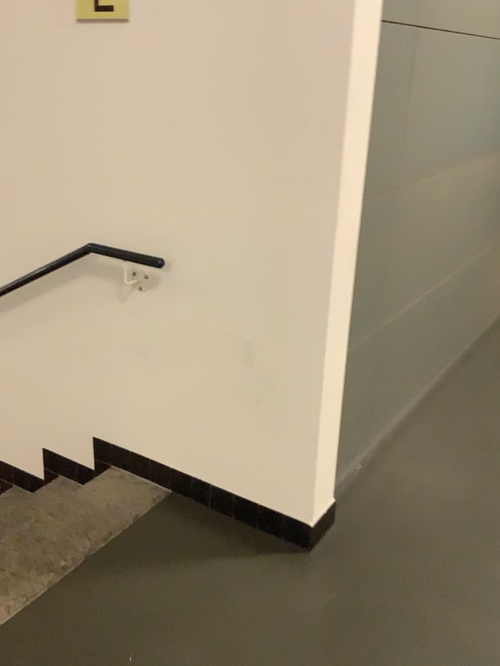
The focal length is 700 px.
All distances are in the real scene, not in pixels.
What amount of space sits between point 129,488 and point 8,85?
4.91 ft

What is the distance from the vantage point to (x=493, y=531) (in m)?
2.43

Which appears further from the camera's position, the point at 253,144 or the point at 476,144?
the point at 476,144

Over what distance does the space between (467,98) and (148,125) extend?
1.45 meters

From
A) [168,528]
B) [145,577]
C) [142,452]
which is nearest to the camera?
[145,577]

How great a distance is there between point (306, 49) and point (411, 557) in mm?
1577

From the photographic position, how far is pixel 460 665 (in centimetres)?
187

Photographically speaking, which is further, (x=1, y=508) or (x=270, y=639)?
(x=1, y=508)

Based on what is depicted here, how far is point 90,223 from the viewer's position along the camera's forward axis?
240 cm

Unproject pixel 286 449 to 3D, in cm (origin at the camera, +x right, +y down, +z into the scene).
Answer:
(12, 37, 221)

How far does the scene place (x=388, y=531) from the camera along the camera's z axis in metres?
2.40

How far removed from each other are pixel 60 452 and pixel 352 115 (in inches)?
72.0

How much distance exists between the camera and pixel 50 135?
2.37 meters

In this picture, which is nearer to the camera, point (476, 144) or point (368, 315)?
point (368, 315)

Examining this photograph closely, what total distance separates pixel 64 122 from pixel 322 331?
3.70 feet

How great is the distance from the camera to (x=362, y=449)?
2733 millimetres

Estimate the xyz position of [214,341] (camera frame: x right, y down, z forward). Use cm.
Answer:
(-11, 3, 225)

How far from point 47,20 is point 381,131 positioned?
113 cm

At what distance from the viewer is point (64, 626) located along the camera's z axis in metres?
1.93

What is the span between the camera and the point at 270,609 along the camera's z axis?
202cm

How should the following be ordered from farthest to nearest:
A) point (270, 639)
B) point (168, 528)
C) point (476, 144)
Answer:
point (476, 144), point (168, 528), point (270, 639)

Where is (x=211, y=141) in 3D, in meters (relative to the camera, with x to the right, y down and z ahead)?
(-0.11, -0.56, 2.04)

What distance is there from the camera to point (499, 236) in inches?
157
